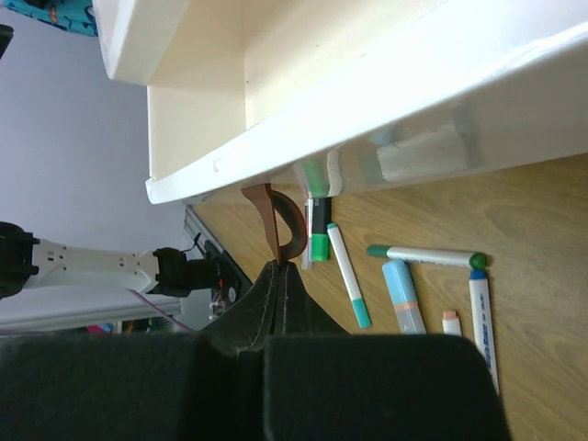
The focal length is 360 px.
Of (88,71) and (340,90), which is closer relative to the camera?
(340,90)

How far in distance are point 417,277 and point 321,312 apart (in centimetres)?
26.2

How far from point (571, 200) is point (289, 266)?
0.203 m

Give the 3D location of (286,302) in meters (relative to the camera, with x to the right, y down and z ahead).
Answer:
(-0.003, 0.022, 0.099)

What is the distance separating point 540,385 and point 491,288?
71mm

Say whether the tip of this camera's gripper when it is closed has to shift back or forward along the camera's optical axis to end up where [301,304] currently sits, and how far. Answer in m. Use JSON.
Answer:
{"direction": "back", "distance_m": 0.052}

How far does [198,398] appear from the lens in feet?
0.126

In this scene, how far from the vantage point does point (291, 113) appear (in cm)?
9.1

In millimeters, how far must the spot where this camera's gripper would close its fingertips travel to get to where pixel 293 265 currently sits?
12

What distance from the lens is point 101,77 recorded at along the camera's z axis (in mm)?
766

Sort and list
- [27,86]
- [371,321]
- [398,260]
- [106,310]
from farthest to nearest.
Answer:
[106,310] → [27,86] → [371,321] → [398,260]

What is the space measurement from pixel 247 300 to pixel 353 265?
12.48 inches

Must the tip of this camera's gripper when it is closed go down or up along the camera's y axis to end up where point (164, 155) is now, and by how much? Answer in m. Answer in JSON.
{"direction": "up", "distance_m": 0.061}

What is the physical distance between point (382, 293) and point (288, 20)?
10.41 inches

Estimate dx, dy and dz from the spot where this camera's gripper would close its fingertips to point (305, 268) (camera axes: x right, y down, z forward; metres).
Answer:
(0.018, 0.041, 0.326)

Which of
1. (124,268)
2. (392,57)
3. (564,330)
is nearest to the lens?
(392,57)

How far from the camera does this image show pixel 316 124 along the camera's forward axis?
0.275 ft

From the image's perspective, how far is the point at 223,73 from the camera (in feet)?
0.807

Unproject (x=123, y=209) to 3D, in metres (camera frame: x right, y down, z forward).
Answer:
(-0.429, -0.031, 0.891)

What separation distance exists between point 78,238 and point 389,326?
79.7cm

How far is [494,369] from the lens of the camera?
268 millimetres

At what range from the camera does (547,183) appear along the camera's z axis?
0.787 ft

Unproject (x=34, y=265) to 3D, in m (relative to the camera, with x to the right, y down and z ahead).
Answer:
(-0.368, 0.060, 0.500)

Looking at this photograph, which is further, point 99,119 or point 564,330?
point 99,119

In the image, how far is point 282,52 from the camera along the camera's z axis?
0.719 ft

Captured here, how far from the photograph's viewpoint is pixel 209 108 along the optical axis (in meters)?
0.240

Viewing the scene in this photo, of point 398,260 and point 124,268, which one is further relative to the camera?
point 124,268
